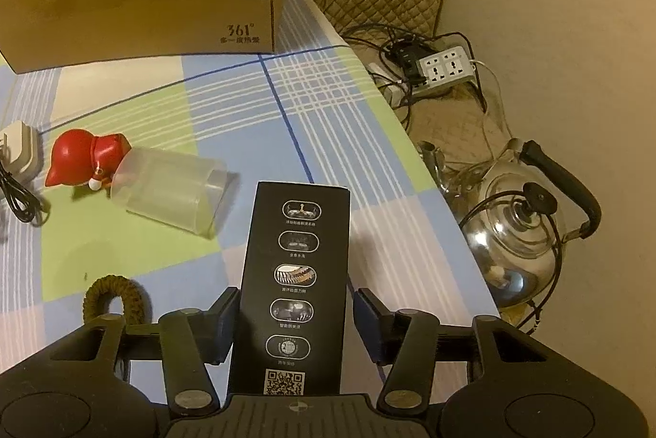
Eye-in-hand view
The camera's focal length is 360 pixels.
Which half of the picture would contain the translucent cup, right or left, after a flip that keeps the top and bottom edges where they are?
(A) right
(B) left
A
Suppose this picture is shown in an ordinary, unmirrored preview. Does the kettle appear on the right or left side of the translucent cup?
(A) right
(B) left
A
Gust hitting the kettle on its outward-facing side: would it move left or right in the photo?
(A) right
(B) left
B
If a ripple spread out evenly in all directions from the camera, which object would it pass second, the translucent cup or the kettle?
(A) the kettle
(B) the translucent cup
A
